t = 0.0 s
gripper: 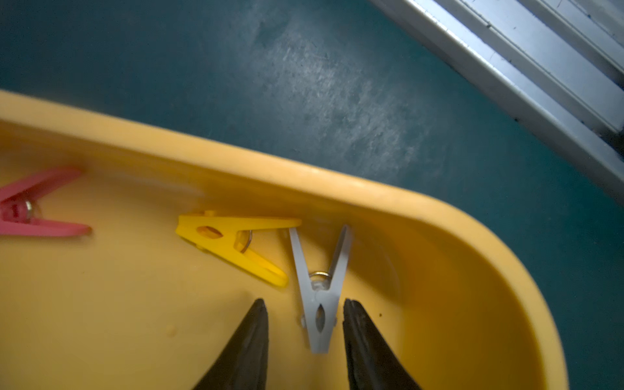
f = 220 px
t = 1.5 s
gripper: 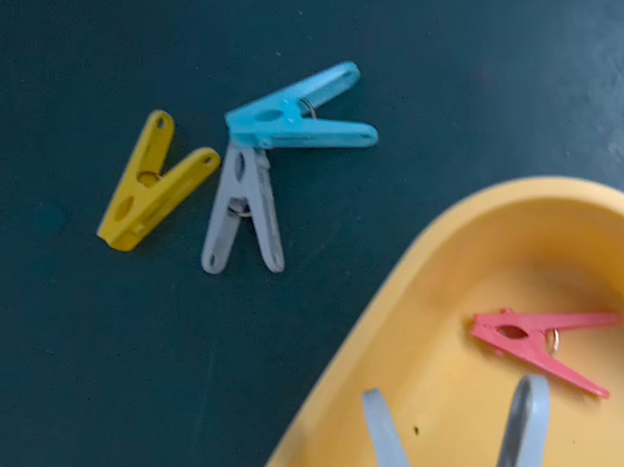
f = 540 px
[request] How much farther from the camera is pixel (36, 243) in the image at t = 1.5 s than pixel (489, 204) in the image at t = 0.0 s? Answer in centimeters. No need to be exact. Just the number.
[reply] 15
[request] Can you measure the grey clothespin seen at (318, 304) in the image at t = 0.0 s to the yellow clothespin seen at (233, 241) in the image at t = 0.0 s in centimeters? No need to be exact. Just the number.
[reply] 5
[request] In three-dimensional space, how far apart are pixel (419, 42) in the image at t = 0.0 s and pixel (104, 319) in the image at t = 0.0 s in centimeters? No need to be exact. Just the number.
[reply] 21
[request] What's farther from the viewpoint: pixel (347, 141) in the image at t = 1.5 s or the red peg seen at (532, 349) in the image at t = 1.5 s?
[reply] pixel (347, 141) in the image at t = 1.5 s
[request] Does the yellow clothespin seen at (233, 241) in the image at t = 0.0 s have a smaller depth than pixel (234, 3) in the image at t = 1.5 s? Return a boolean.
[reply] True
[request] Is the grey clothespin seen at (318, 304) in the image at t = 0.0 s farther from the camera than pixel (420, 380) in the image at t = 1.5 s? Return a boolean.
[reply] False
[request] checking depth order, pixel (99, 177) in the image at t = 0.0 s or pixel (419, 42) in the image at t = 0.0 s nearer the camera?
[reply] pixel (99, 177) in the image at t = 0.0 s
